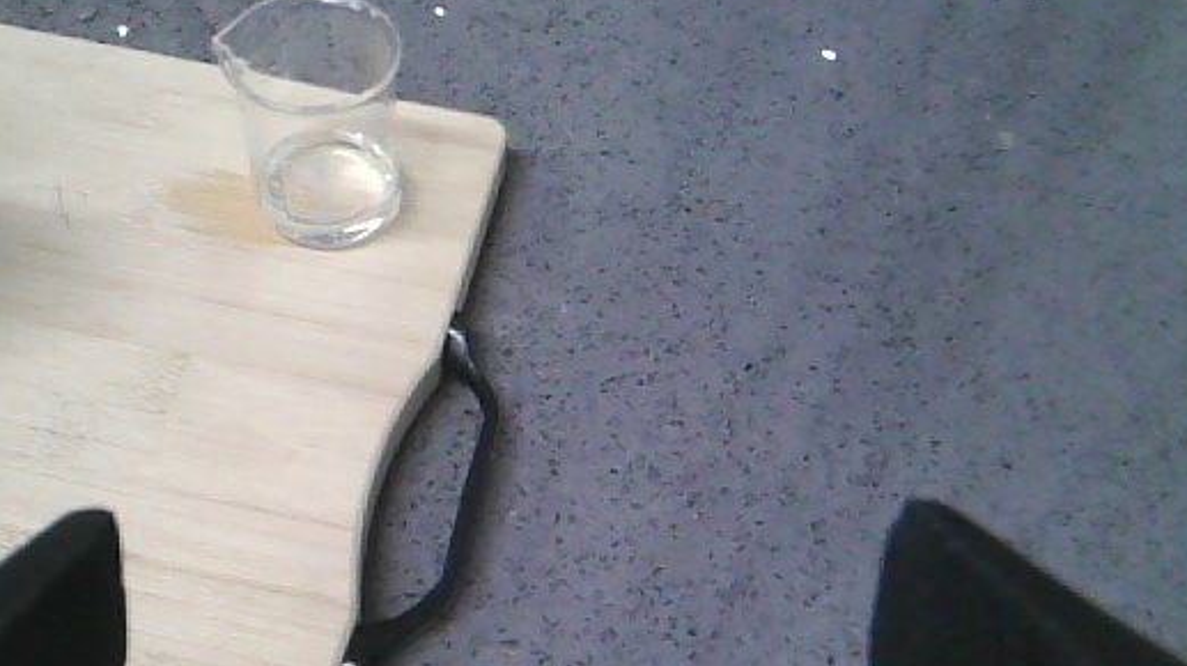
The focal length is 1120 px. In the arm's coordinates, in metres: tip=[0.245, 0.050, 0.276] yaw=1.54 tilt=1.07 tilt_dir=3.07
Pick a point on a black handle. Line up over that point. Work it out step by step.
Black handle: pixel (377, 637)
Spot straight below the gripper: below the image
Gap right in the image: about -0.024 m
Gap up in the image: about 0.059 m
Image right, in the arm's axes = (cos(yaw), sin(yaw)) = (cos(1.54), sin(1.54)) = (0.031, 1.000)
Image up, in the arm's axes = (-sin(yaw), cos(yaw)) = (-1.000, 0.031)
Move = gap right * image right + gap up * image up = -0.024 * (0.031, 1.000) + 0.059 * (-1.000, 0.031) = (-0.060, -0.022) m
New position = tip + move = (0.245, 0.050) + (-0.060, -0.022) = (0.185, 0.028) m
Distance to move = sqrt((-0.060)^2 + (-0.022)^2) = 0.064 m
Lined up before moving (within 0.02 m)? 0.064 >= 0.02, so no
